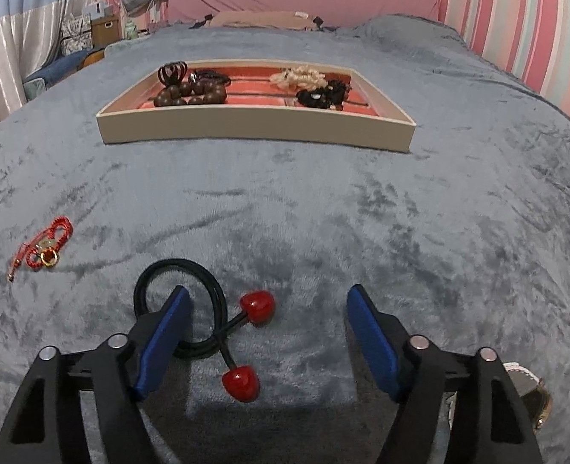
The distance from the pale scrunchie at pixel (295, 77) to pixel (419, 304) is 33.2cm.
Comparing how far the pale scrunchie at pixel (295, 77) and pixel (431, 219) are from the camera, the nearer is pixel (431, 219).
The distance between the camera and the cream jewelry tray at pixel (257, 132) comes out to 23.2cm.
